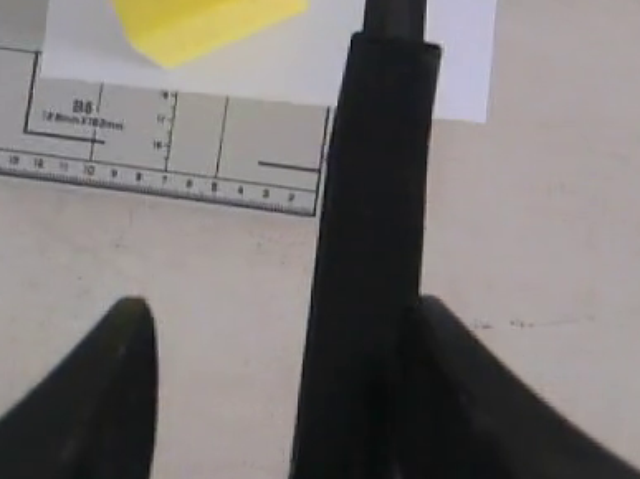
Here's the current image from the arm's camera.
[request] Tell the distance of the fingers tips to the handle seen at 359,271.
[reply] 2.0 cm
